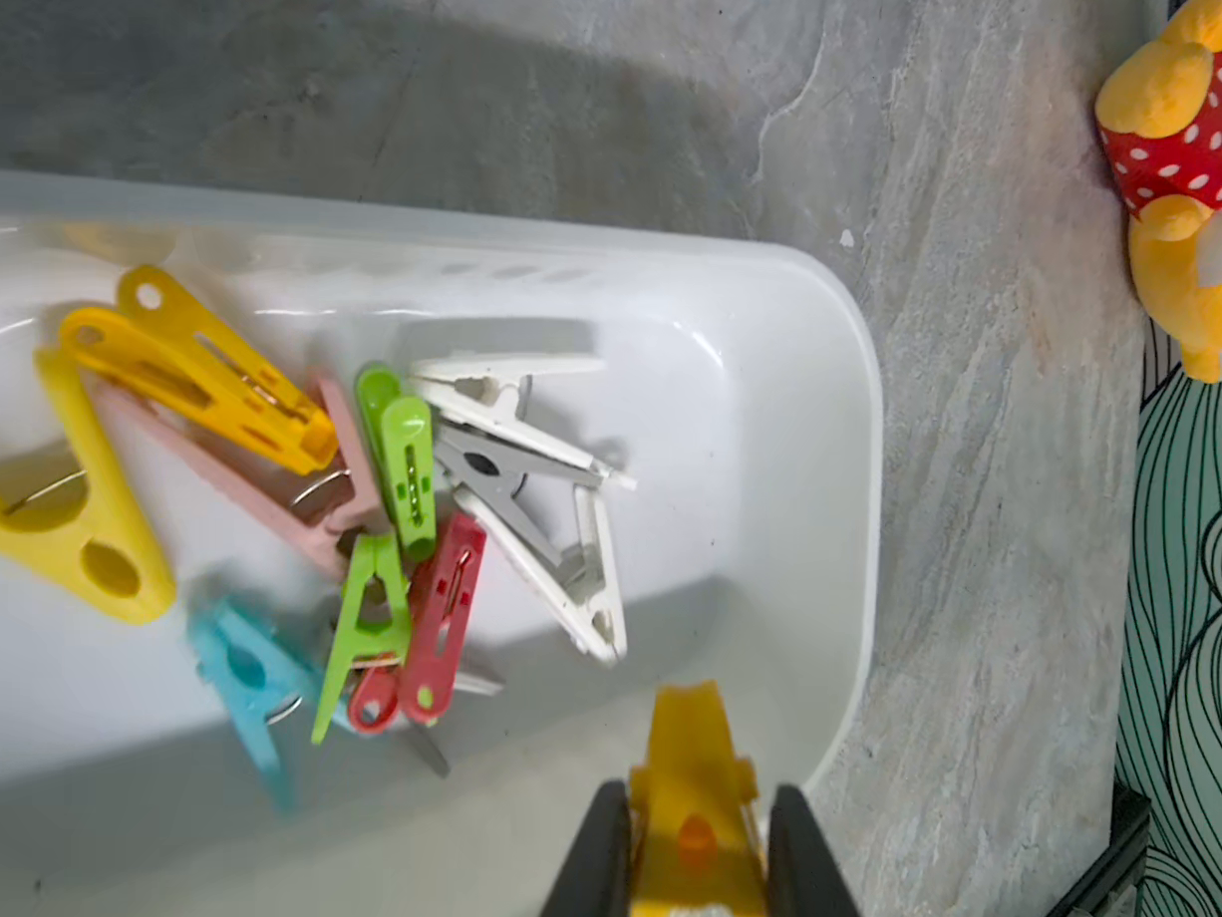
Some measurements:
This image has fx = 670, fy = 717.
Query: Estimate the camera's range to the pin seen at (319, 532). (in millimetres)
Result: 171
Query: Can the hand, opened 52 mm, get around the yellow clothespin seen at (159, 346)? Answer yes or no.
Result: yes
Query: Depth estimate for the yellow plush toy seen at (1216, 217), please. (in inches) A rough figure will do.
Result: 15
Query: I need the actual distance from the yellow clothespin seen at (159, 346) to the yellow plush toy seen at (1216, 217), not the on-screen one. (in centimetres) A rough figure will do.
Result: 49
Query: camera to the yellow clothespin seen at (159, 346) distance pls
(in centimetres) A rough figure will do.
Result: 14
